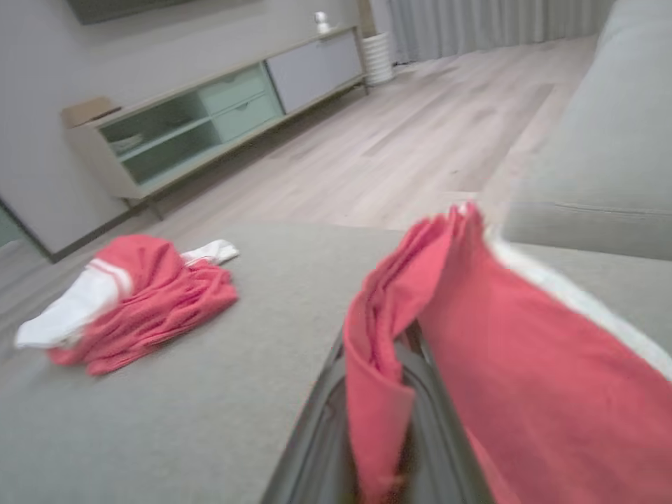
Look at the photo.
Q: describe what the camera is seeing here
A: A gripper holds a red cloth with a white edge above a grey upholstered surface, with a crumpled red and white cloth to the left and a living room with a long low cabinet behind.
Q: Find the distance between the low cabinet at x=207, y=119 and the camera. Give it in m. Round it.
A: 2.0 m
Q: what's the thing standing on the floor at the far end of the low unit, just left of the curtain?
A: It's a white ribbed plant pot with a trunk-like stem coming out of it.
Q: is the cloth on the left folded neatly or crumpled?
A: crumpled in a pile
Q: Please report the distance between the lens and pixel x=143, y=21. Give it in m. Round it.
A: 2.0 m
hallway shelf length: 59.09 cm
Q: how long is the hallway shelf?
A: The hallway shelf is 59.09 cm long.
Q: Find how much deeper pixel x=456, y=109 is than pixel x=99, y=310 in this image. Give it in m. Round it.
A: 1.6 m
